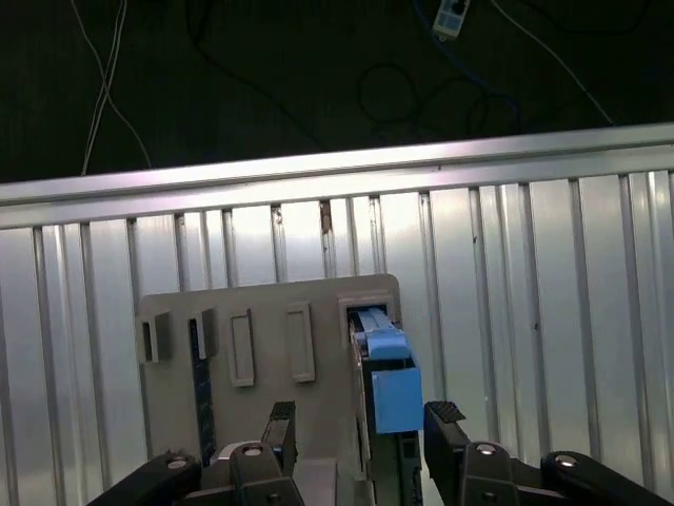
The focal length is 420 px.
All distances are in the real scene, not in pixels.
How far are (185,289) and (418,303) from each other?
0.189 m

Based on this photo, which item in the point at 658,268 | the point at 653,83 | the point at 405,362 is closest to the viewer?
the point at 405,362

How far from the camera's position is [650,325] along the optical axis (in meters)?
0.326

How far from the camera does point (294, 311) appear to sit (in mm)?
317

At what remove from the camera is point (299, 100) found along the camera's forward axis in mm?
1169

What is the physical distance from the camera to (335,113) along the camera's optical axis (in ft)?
3.828

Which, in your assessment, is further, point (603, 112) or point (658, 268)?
point (603, 112)

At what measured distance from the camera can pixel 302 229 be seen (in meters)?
0.336

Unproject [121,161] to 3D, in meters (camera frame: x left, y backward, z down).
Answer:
(0.610, -1.190, -0.274)

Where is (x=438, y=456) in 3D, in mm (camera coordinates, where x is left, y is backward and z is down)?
(-32, -127, 61)

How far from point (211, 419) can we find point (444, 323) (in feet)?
0.651

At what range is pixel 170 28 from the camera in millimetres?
1177

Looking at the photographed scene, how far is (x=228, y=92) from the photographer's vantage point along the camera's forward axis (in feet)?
3.860

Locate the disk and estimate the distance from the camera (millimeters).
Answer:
[389, 385], 176 millimeters

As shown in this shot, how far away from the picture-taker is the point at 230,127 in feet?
3.868

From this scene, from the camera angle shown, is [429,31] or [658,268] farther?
[429,31]

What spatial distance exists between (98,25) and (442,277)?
1332 millimetres

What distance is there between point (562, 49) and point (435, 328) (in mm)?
1161

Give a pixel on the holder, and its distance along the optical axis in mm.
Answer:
(269, 317), 328 mm
